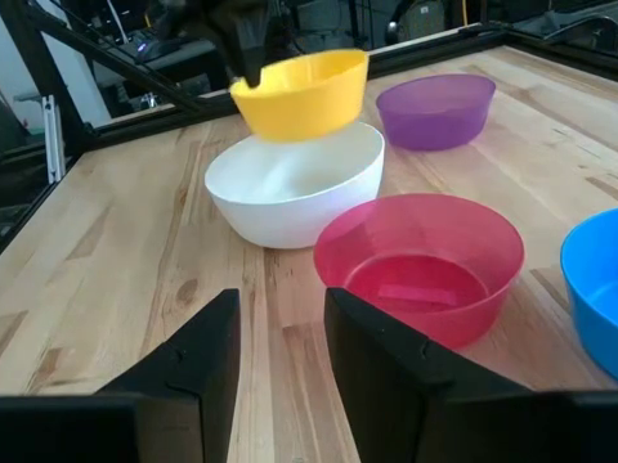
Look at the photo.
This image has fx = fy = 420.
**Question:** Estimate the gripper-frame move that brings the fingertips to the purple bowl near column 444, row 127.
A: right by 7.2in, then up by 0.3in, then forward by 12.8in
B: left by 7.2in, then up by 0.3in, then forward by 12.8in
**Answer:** A

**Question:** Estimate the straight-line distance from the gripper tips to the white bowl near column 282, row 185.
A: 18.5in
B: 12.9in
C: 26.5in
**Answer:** B

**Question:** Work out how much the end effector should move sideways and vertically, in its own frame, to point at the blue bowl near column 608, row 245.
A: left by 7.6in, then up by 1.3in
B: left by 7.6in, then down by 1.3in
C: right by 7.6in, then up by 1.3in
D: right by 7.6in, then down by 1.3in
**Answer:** D

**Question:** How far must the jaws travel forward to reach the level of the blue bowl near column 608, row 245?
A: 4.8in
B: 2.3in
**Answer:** A

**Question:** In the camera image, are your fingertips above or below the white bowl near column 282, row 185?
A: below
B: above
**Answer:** A

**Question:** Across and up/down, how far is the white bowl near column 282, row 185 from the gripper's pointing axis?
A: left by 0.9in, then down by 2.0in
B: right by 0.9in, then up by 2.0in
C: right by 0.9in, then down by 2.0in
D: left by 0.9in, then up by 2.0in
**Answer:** C

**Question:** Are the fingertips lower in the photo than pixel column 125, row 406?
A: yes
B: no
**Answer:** B

